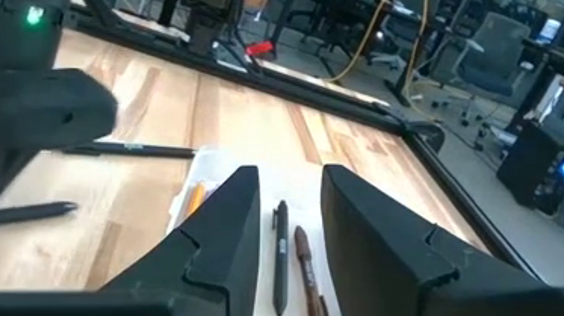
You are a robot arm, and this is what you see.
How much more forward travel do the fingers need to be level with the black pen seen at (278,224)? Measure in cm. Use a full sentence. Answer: The gripper's remaining advance to be level with the black pen seen at (278,224) is 27.8 centimetres.
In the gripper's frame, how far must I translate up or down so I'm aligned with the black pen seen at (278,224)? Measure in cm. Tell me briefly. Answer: Move 19.6 centimetres down.
